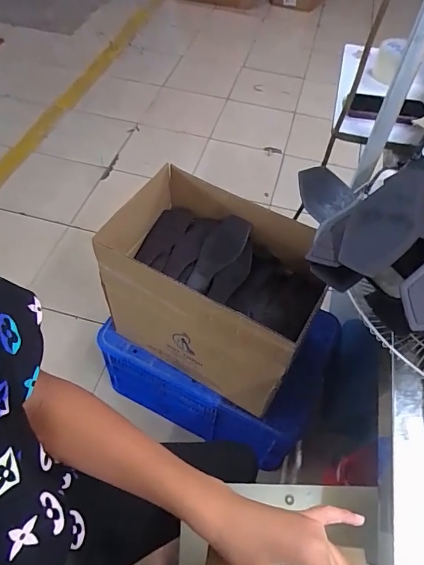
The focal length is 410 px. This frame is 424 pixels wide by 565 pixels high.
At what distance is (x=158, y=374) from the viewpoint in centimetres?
107.1

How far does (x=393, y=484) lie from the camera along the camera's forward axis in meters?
0.47

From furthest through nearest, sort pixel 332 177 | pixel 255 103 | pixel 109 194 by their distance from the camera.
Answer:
pixel 255 103 > pixel 109 194 > pixel 332 177

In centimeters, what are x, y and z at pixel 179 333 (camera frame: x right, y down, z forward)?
(-7.0, 11.1, 89.6)

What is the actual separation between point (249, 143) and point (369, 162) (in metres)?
1.33

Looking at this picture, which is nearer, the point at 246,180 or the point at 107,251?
the point at 107,251

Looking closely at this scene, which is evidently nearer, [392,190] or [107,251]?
[392,190]

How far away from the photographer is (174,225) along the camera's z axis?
3.307ft

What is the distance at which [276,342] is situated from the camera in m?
0.73

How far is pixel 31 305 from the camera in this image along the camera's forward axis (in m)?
0.43

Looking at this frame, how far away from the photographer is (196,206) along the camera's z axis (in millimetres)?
1008

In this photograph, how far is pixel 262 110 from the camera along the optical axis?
2256mm

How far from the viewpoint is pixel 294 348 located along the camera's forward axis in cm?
70.7

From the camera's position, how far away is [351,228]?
1.722 ft

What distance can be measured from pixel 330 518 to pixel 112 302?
0.73 metres

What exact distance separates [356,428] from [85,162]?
1711 mm

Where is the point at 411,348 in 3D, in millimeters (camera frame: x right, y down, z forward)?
(263, 86, 539)

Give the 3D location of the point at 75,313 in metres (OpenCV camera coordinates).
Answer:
(-0.494, 0.112, 1.489)

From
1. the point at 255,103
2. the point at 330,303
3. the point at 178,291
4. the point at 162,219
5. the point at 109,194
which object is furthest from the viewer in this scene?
the point at 255,103

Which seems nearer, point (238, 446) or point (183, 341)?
point (238, 446)

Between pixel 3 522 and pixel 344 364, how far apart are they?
90.9cm

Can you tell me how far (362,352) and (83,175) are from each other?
1.62 meters

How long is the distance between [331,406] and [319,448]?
118mm
